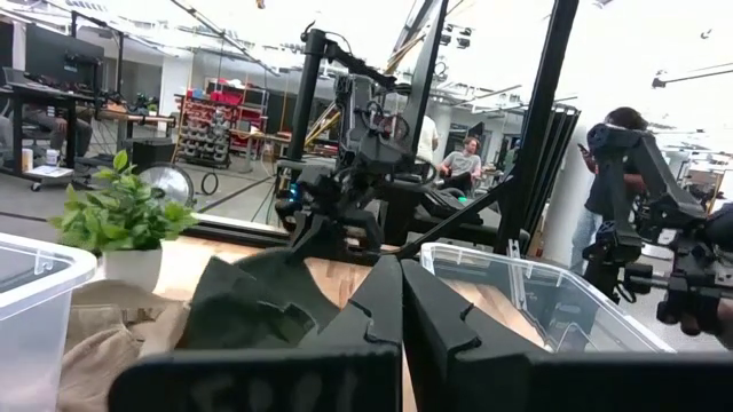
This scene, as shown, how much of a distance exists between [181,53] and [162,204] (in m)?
4.642

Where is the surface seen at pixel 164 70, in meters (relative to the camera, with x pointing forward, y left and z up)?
(4.333, 2.416, 1.639)

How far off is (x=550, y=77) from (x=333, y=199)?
0.463 metres

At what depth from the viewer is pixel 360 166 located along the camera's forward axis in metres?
0.523

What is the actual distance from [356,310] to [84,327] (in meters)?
0.411

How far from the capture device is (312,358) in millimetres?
36

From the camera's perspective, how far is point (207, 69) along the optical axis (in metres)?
4.355

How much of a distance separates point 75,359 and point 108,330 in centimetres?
5.0

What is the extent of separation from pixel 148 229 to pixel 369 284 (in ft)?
1.620

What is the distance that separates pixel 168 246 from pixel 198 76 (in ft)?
14.123

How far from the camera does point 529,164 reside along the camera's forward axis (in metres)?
0.693

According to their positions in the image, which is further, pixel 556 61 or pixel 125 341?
pixel 556 61

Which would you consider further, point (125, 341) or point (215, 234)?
point (215, 234)

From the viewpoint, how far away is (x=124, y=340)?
0.369 meters

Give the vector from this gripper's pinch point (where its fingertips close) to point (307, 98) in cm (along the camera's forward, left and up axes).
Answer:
(68.5, 14.3, 25.6)

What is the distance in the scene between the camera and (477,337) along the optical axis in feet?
0.206

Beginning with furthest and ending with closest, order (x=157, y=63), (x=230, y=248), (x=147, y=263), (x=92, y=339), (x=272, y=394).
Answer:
(x=157, y=63), (x=230, y=248), (x=147, y=263), (x=92, y=339), (x=272, y=394)

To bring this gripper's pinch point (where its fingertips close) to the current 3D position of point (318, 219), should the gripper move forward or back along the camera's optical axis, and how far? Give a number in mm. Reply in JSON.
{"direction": "forward", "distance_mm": 403}

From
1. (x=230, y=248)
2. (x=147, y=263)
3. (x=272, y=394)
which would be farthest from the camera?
(x=230, y=248)

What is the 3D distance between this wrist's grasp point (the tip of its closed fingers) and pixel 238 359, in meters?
0.077

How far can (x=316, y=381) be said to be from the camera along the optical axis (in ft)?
0.120

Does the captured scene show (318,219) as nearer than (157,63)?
Yes

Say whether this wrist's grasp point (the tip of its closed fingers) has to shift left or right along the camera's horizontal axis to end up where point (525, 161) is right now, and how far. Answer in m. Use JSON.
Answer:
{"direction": "right", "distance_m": 0.282}

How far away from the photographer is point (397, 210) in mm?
1080

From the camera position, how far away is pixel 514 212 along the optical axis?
72.3 centimetres

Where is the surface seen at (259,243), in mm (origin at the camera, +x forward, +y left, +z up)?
(839, 249, -77)

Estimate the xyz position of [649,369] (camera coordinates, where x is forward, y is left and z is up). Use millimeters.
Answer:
(37, -28, -16)
